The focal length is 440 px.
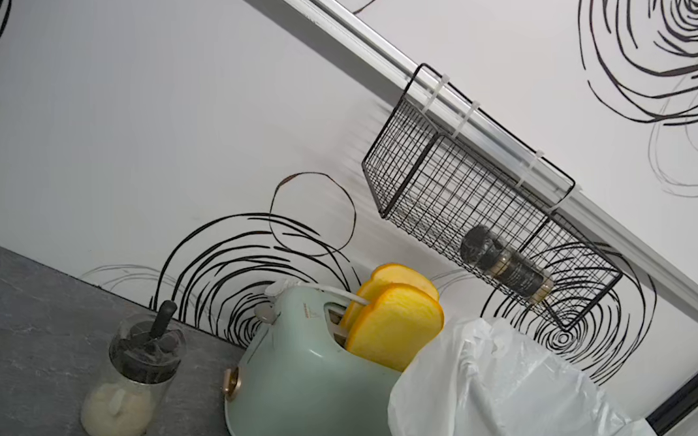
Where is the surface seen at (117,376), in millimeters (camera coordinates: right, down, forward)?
(-205, 134, 380)

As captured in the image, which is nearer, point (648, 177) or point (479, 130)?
point (479, 130)

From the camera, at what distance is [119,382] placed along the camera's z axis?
0.38m

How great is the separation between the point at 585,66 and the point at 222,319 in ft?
1.91

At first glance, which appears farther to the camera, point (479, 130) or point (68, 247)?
point (68, 247)

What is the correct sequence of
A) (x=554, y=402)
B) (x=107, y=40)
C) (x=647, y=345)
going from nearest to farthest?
(x=554, y=402), (x=107, y=40), (x=647, y=345)

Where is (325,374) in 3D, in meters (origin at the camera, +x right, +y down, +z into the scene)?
(-0.024, 0.151, 0.433)

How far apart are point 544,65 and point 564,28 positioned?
0.135 feet

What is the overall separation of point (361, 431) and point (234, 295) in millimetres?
271

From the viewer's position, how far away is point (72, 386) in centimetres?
43.6

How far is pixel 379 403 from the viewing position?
0.46m

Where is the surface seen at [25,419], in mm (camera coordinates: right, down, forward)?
(-293, 173, 386)

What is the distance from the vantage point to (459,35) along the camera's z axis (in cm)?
53.0

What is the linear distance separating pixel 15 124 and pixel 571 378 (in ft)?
2.20

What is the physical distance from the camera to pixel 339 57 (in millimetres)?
528

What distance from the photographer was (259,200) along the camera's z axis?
0.59 metres

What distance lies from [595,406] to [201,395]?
443 millimetres

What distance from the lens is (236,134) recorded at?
554 millimetres

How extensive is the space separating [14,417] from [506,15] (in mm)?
633

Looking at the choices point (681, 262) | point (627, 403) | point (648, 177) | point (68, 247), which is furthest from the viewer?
point (627, 403)

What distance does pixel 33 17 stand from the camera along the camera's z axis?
484mm

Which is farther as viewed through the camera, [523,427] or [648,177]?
[648,177]

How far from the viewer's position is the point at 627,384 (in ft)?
2.56
